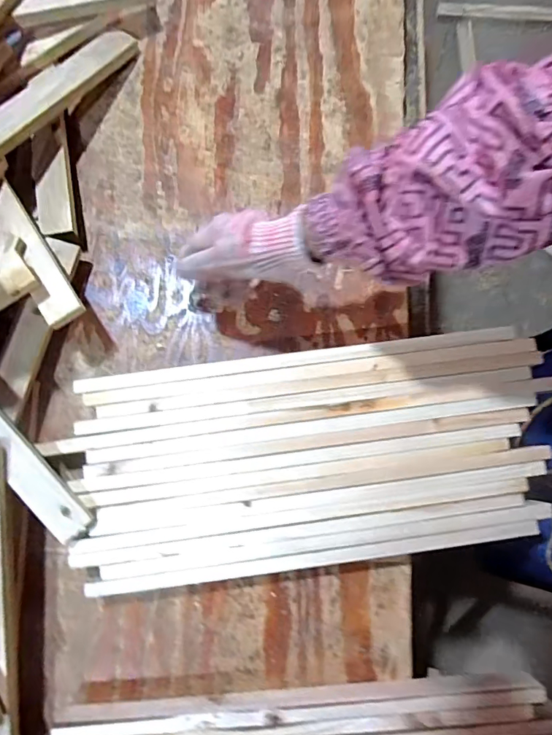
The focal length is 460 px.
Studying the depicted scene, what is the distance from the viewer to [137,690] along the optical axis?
47.6 centimetres

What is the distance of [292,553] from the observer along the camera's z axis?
1.548 ft

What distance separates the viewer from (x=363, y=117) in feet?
2.023

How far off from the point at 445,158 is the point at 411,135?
33 millimetres

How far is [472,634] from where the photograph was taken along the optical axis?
108.7cm

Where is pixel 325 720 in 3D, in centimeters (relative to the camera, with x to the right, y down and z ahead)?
(5.1, 36.3, 43.7)

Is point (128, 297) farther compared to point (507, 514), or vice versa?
point (128, 297)

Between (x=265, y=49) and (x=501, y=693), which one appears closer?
(x=501, y=693)

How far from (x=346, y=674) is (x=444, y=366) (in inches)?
14.14

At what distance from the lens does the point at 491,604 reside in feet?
3.666

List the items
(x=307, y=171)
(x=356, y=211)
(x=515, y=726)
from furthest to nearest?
(x=307, y=171)
(x=515, y=726)
(x=356, y=211)

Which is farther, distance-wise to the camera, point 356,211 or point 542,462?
point 542,462

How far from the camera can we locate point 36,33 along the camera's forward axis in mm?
605

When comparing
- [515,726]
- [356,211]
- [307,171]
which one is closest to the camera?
[356,211]

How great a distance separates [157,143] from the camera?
61.3cm

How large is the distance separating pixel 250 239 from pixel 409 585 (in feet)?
1.341

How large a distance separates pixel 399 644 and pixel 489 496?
19.5cm

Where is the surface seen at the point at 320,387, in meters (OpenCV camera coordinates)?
(0.049, 0.025, 0.510)

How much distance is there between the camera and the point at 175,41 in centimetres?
64.5

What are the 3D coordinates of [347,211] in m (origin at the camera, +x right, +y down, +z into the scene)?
(0.058, -0.124, 0.384)

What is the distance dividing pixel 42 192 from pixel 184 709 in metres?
0.613

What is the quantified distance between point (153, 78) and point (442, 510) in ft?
2.145

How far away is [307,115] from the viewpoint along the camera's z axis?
0.620 meters
